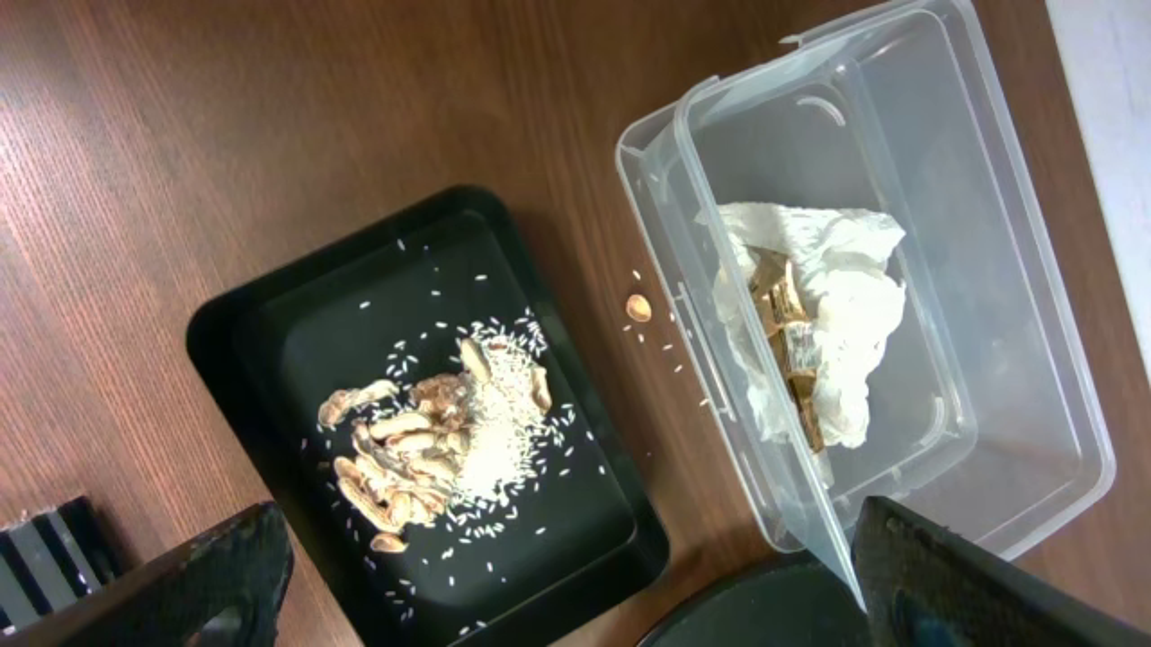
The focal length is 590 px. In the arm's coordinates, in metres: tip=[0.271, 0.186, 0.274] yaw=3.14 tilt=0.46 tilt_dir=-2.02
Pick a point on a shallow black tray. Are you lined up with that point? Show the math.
Shallow black tray: pixel (294, 338)
Spot straight below the gripper: (484, 360)
Error right in the image: about -0.114 m
Error up in the image: about 0.014 m
Image right, in the arm's axes = (cos(yaw), sin(yaw)) = (cos(3.14), sin(3.14)) = (-1.000, 0.002)
Image up, in the arm's axes = (-sin(yaw), cos(yaw)) = (-0.002, -1.000)
Move = error right * image right + error up * image up = -0.114 * (-1.000, 0.002) + 0.014 * (-0.002, -1.000) = (0.114, -0.014) m
New position = tip + move = (0.271, 0.186) + (0.114, -0.014) = (0.385, 0.172) m
Distance to move = sqrt(0.114^2 + (-0.014)^2) = 0.115 m
Lined up (within 0.02 m)? 0.115 >= 0.02, so no
